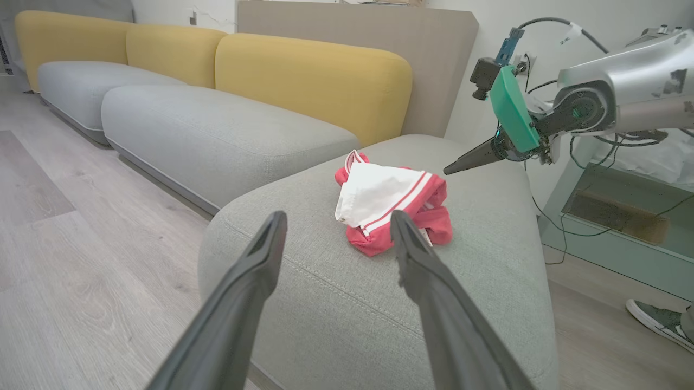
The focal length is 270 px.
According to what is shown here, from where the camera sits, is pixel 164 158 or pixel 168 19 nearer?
pixel 164 158

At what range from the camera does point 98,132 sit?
51.72 inches

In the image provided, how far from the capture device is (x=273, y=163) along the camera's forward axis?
2.446 feet

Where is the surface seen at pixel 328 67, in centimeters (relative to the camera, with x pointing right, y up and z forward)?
(-7.6, 53.0, 118.8)

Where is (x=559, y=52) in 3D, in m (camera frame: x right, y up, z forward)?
(0.974, 0.610, 1.162)

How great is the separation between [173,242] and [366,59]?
100.1cm

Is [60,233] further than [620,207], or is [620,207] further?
[620,207]

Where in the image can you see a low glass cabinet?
(623, 216)

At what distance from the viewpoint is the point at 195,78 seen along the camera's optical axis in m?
1.665

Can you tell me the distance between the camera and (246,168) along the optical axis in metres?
0.757

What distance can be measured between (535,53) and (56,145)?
2.445 metres

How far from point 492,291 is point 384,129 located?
3.084 ft

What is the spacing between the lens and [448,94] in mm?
1230

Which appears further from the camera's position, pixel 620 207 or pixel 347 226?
pixel 620 207

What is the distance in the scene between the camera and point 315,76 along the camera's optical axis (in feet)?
4.035

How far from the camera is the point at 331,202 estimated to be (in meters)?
0.481

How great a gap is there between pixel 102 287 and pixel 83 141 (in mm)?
1230

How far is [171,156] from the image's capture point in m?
0.953
